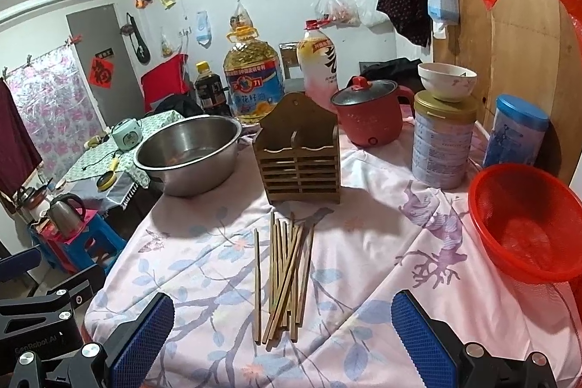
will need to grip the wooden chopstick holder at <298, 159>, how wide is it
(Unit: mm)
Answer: Approximately 146 mm
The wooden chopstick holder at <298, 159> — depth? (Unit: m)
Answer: Approximately 0.448 m
